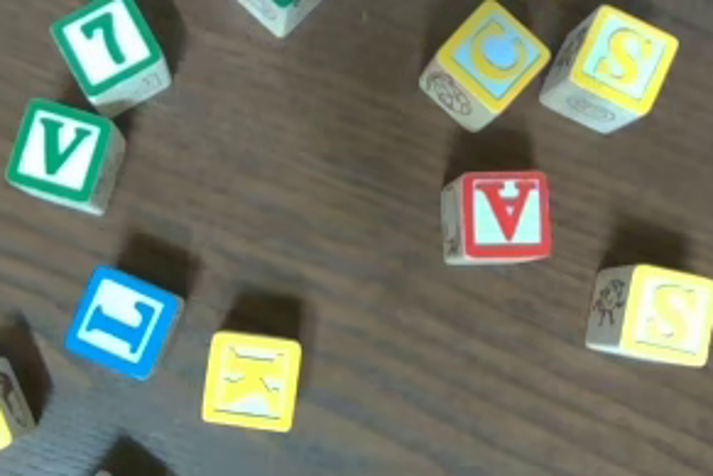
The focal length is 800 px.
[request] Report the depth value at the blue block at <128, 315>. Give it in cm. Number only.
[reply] 26.5
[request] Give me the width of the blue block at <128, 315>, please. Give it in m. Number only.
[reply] 0.032
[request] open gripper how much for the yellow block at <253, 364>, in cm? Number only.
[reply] 3.0
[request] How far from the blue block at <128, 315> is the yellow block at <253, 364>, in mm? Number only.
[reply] 45
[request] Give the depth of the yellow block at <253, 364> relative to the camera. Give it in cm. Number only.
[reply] 26.5
